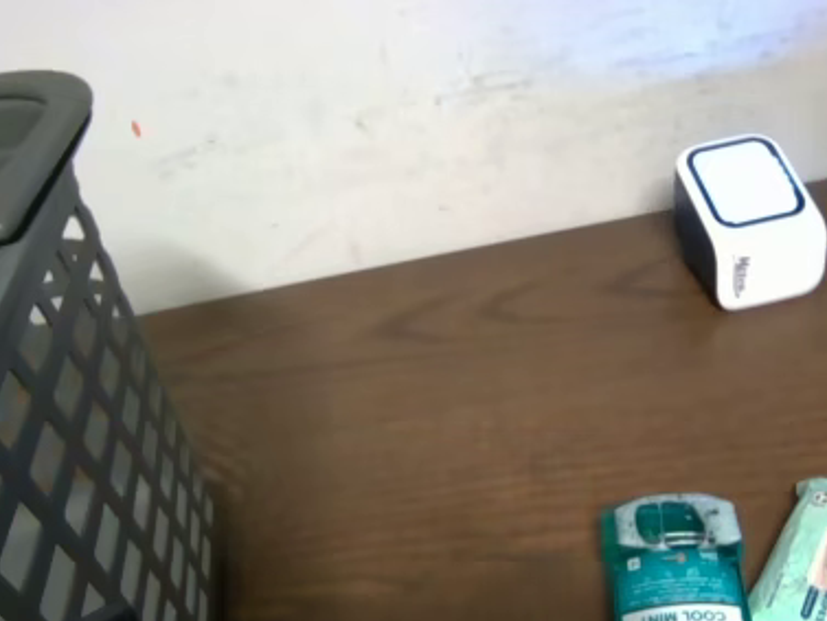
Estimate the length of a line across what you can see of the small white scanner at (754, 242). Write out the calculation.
Actual size: about 13.4 cm
Edges: (728, 140), (769, 301)
Size in the image = sqrt((769 - 728)^2 + (301 - 140)^2) = 166 px
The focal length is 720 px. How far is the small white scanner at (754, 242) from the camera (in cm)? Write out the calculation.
Distance from the camera = focal length * actual size / size in the image = 720 * 13.4 / 166 = 58.1 cm
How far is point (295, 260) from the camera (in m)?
0.661
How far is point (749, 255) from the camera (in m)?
0.521
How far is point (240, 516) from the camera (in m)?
0.481
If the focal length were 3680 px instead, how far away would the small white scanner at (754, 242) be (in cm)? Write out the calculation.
Distance from the camera = focal length * actual size / size in the image = 3680 * 13.4 / 166 = 297.1 cm
